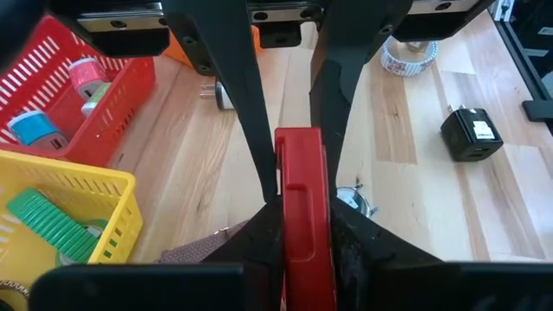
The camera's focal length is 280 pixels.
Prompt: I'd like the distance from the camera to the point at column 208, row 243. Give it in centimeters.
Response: roughly 21.3 cm

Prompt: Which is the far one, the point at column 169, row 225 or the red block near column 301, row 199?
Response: the point at column 169, row 225

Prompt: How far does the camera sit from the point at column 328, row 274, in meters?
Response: roughly 0.078 m

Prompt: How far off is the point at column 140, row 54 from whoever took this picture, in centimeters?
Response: roughly 14.2 cm

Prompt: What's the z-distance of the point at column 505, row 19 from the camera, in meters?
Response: roughly 0.394 m

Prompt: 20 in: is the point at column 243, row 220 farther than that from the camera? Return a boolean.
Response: false

